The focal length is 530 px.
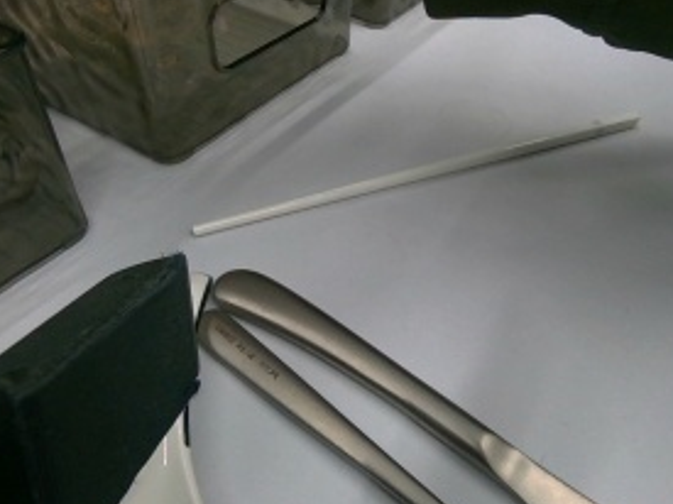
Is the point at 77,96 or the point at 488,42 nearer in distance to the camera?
the point at 77,96

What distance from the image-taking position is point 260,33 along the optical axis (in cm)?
33.0

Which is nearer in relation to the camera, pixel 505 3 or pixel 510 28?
pixel 505 3

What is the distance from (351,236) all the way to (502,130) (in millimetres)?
117

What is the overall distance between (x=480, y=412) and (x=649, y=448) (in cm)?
5.5

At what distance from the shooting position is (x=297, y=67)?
291 millimetres

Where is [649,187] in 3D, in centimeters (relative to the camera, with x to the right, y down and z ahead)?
(15.9, -3.3, 25.1)

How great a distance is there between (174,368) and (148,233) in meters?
0.15

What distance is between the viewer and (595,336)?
19.0 centimetres

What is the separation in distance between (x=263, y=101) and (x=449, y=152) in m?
0.10

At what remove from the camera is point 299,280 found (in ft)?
0.68

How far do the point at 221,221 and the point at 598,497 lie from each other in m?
0.17

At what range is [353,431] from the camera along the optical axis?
0.16 meters

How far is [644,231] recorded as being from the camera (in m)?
0.23

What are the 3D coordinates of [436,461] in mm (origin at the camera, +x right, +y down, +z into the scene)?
(31, 64, 161)

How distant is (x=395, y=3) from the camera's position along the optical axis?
1.151 feet

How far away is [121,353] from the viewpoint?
0.07 m

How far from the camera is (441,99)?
0.976ft

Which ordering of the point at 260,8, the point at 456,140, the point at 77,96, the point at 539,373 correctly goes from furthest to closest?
1. the point at 260,8
2. the point at 456,140
3. the point at 77,96
4. the point at 539,373

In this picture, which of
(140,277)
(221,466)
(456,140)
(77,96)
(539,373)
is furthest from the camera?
(456,140)

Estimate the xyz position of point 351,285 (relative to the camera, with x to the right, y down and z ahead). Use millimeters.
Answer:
(6, 13, 205)

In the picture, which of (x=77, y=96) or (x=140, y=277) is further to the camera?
(x=77, y=96)

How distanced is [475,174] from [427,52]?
0.12m
